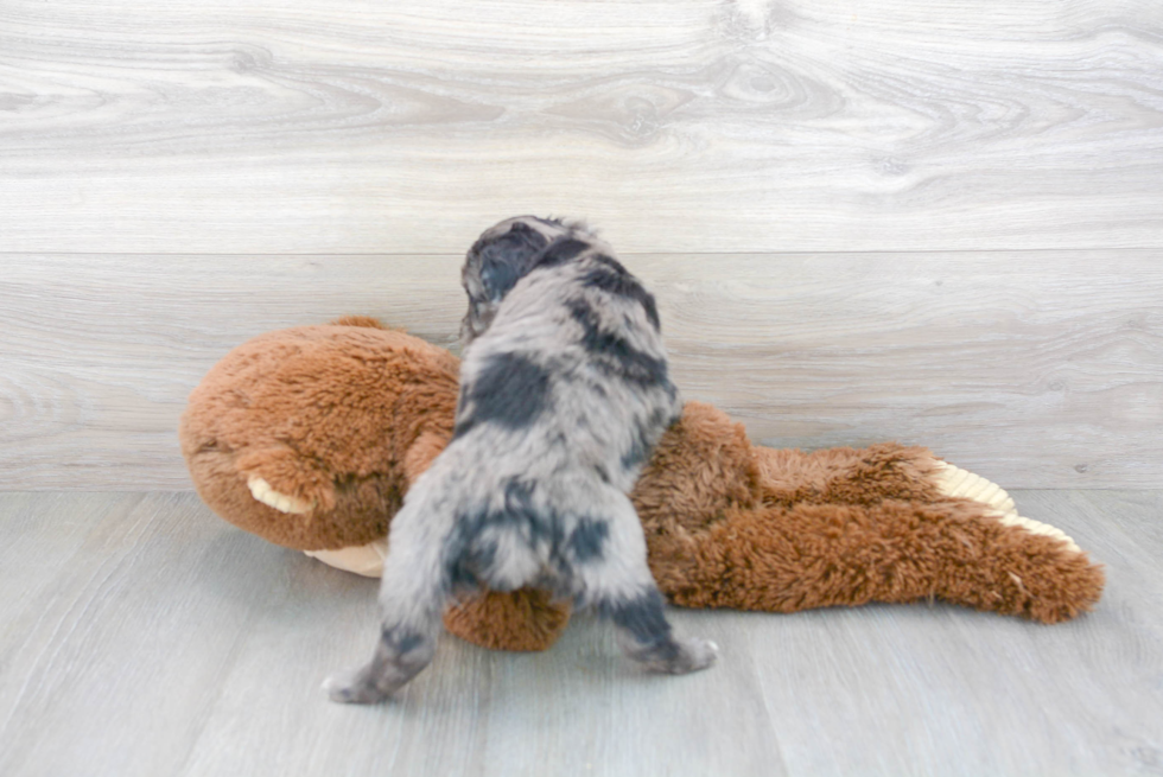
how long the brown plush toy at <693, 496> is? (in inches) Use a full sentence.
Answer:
The true length of the brown plush toy at <693, 496>, not its pixel size, is 21.7in.
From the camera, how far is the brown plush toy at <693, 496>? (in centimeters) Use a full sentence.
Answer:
From where the picture was taken, the brown plush toy at <693, 496> is about 66.6cm away.
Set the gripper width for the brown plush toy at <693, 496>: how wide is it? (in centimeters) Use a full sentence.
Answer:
For the brown plush toy at <693, 496>, the width is 16.9cm.
